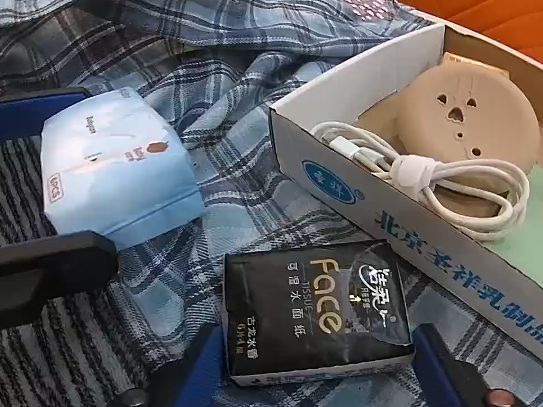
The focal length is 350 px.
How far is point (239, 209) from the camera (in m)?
0.165
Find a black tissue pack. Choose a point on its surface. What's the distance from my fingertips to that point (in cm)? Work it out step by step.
Where the fingertips would meet: pixel (320, 333), depth: about 12.9 cm
Black tissue pack: pixel (318, 310), depth: about 11.7 cm
Forward = object depth - fingertip depth = 11.7 - 12.9 = -1.2 cm
Right of the fingertips: about -0.1 cm
Down from the fingertips: about -1.2 cm
Straight-line distance = sqrt(forward^2 + right^2 + down^2) = sqrt((-1.2)^2 + (-0.1)^2 + (-1.2)^2) = 1.7 cm
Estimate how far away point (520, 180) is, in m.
0.134
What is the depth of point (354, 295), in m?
0.120
